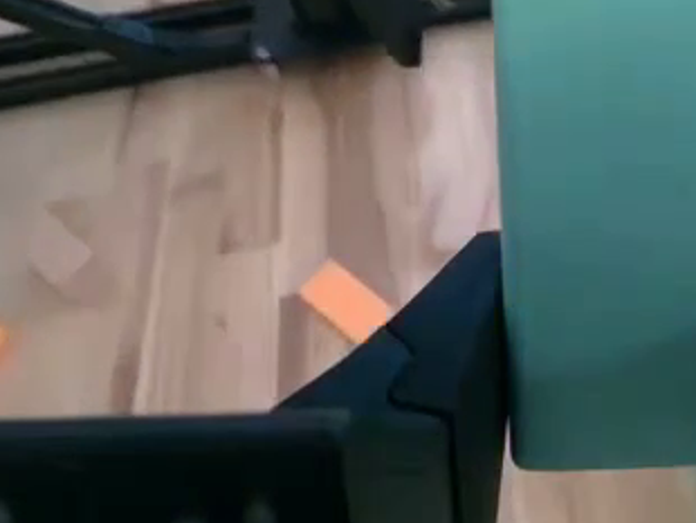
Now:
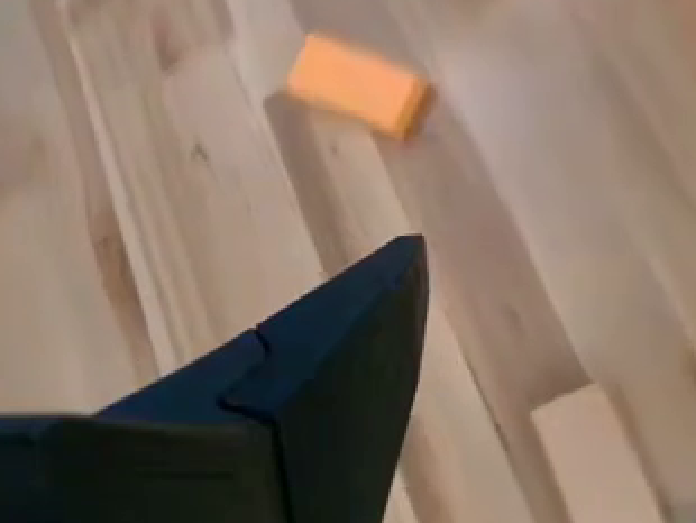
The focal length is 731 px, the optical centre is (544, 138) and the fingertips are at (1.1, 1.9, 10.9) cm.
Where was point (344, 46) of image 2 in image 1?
[350, 275]
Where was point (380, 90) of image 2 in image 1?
[362, 315]
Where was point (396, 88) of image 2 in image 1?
[373, 317]
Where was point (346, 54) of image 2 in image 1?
[349, 282]
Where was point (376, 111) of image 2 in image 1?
[354, 329]
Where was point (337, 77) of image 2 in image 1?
[337, 296]
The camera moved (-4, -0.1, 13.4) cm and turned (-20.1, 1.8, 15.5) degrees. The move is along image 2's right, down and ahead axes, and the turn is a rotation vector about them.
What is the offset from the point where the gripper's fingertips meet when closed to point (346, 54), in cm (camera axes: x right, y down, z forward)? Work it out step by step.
Match in image 1: (349, 282)
Lens distortion: small
Without the rotation = (349, 282) rotated by (20.1, -1.8, -15.5) degrees = (339, 76)
Parallax in y = 76 - 54 = 22 px
Pixels from centre = 76 - 138 = -62 px
Depth = (focal length * move down - pixels from centre * move ahead) / parallax = (731 * (-0.1) - (-62) * 13.4) / 22 = (-73.1 - (-830.8)) / 22 = 757.7 / 22 = 34.4 cm
Right of the camera = (x - centre x) * depth / focal length = (346 - 544) * 34.4 / 731 = -9.3 cm
Down from the camera = (y - centre y) * depth / focal length = (54 - 138) * 34.4 / 731 = -4.0 cm
From the fingertips = (right, down, depth) - fingertips = (-9.3, -4.0, 34.4) - (1.1, 1.9, 10.9) = (-10.4, -5.9, 23.5) cm
Between the fingers? no
